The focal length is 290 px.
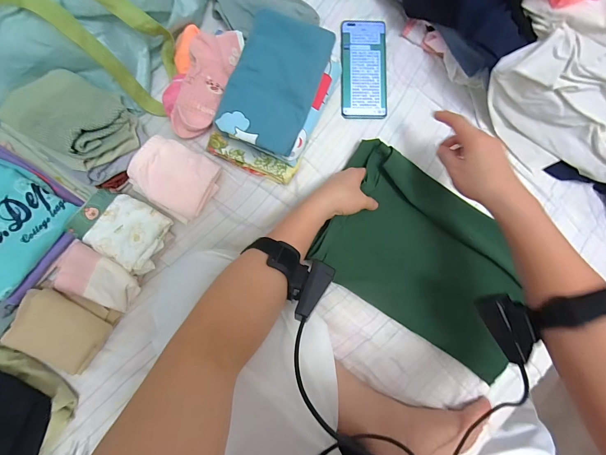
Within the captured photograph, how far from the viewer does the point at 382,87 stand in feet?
1.567

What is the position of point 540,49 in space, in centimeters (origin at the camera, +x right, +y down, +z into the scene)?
(28.9, -21.6, 35.5)

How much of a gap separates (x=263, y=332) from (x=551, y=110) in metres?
0.492

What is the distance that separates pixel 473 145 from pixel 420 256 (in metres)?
0.198

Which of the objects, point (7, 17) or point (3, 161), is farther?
point (3, 161)

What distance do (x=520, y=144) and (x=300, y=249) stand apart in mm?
408

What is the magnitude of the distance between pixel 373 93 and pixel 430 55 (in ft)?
0.385

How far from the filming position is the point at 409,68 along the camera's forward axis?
484 mm

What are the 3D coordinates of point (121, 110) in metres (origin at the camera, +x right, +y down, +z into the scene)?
(-0.230, -0.148, 0.369)

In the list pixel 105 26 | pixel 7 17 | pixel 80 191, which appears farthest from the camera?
pixel 80 191

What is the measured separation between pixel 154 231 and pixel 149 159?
0.099m

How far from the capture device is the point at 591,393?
24.4cm

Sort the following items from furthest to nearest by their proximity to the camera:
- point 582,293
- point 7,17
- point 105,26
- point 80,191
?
point 80,191, point 105,26, point 7,17, point 582,293

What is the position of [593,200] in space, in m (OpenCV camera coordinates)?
(0.488, -0.045, 0.490)

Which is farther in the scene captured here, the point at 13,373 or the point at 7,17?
the point at 13,373

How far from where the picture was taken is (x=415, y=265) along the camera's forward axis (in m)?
0.475

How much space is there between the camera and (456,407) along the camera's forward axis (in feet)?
1.545

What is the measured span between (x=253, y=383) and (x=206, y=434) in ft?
0.396

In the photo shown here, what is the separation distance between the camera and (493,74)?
1.273ft

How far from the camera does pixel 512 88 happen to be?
1.308ft

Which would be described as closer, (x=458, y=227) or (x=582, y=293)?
(x=582, y=293)

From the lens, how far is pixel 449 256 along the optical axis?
1.517 feet

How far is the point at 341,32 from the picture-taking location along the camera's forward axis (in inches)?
18.98
